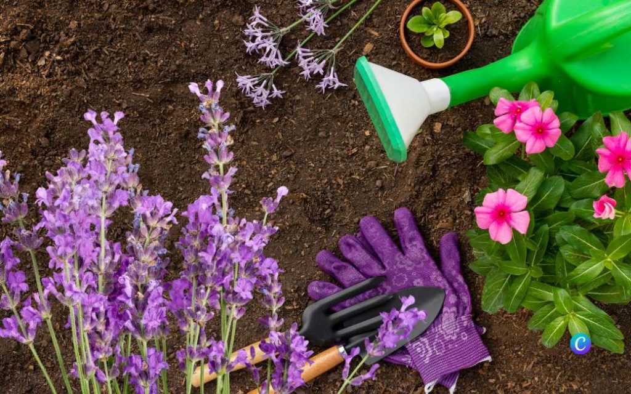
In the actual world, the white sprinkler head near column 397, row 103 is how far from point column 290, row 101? 24.7 centimeters
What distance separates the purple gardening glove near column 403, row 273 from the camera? 112.0 centimeters
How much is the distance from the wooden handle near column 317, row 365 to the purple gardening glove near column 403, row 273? 16.4 centimeters
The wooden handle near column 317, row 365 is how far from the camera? 107.6 centimeters
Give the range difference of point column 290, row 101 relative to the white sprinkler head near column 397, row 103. 21.6 centimeters
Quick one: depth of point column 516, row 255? 90.4 centimeters
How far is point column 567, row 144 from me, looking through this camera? 90.4 centimeters
